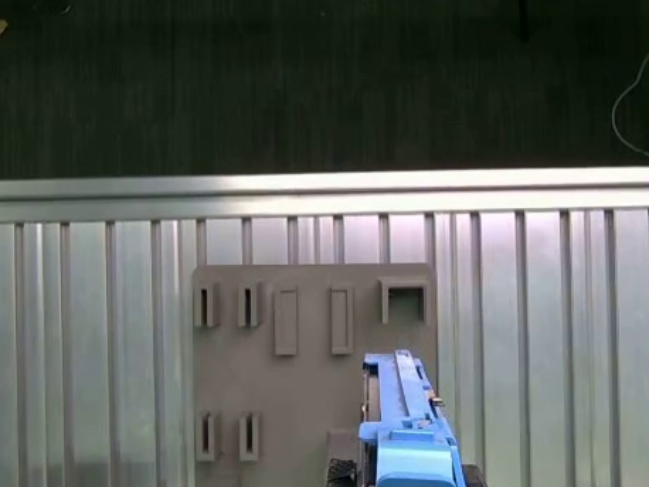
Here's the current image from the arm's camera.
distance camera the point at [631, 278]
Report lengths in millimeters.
474 mm
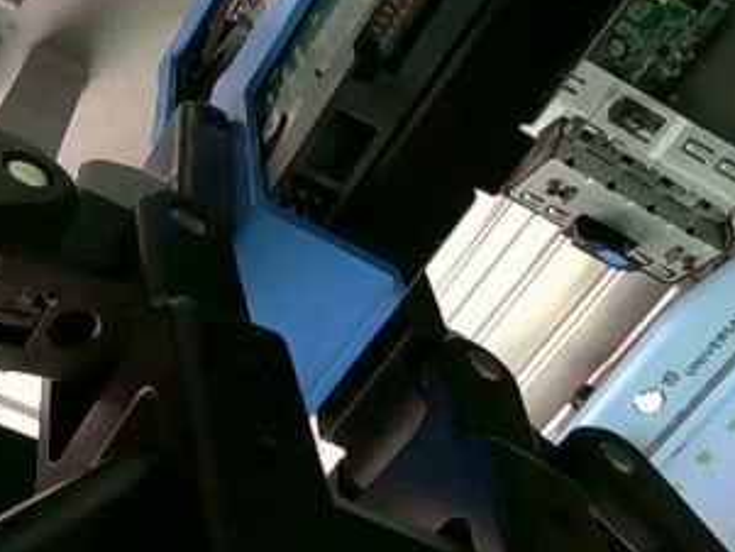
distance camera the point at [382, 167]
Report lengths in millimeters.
138 mm
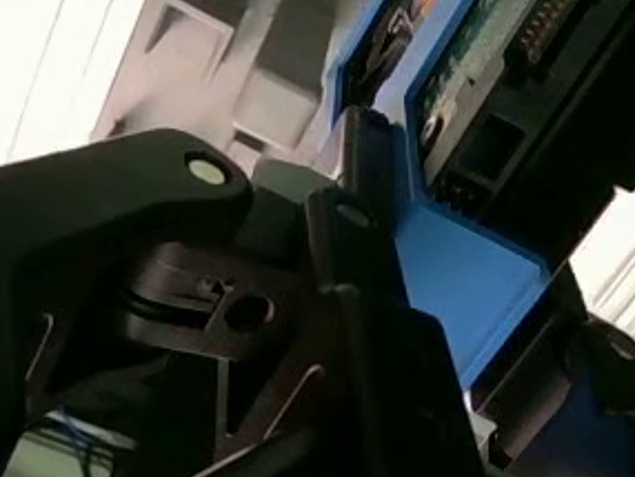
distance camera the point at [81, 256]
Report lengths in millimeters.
96 mm
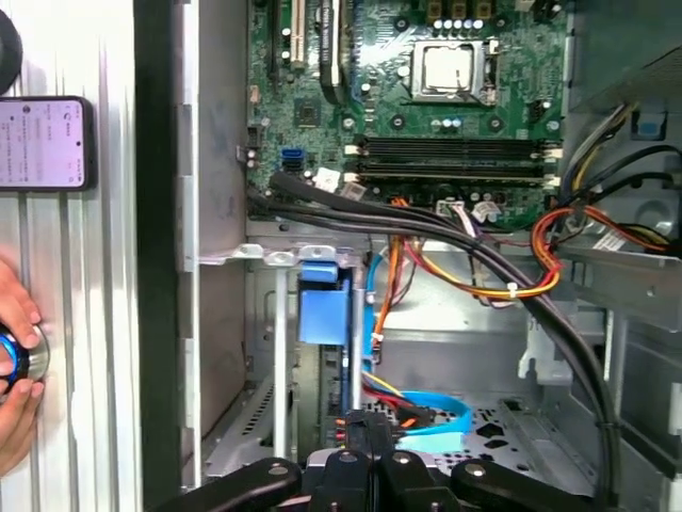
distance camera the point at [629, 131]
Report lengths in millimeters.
325 mm
